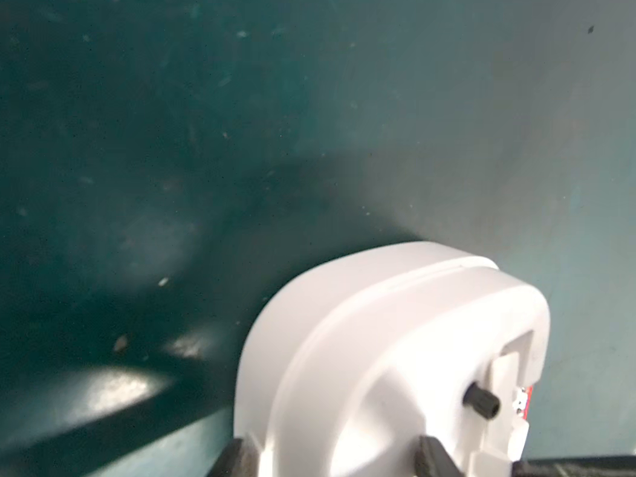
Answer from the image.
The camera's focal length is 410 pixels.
Query: Less than 45 mm from the camera: is that where pixel <226, 248> is? Answer yes or no.
Result: No.
Query: How far is it from pixel <23, 199> over to pixel <456, 223>?
Result: 121 mm.
Query: How much distance separates the camera from pixel <456, 223>?
Result: 140 mm.
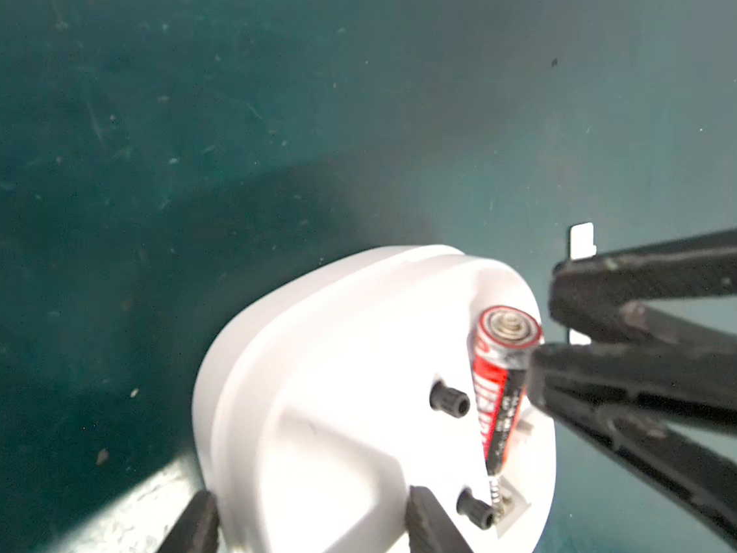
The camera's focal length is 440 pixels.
Query: Less than 83 mm from the camera: is that where pixel <571, 248> is? Answer yes or no.
Result: No.
Query: How far is it from pixel <571, 248> over to pixel <425, 25>?
Result: 110 mm.
Query: How much distance separates the camera from pixel <533, 87>?
Result: 172 mm.
